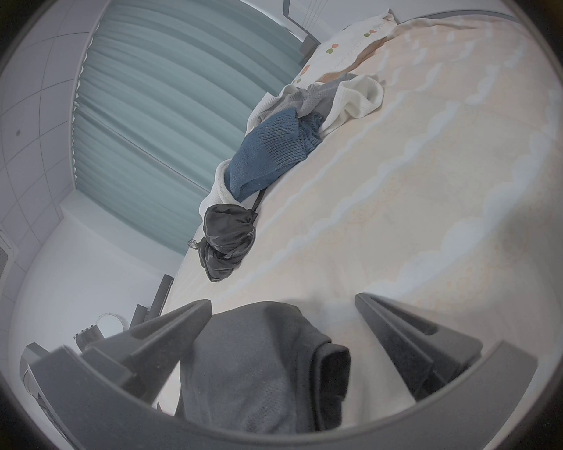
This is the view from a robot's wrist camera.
Tell me the distance from the camera to the point at (375, 281).
Answer:
8.1 cm.
Would you say the point at (241, 106) is behind the point at (170, 239), depth-wise, from the camera's view?
Answer:
No.
Between the point at (279, 102) and the point at (272, 249), what's closest to the camera?
Answer:
The point at (272, 249).
Compare the depth of the point at (221, 273) and the point at (165, 153); which is closer to the camera?
Answer:
The point at (221, 273).
How far is the point at (221, 273) to the point at (272, 249)?
Answer:
12.6 cm.
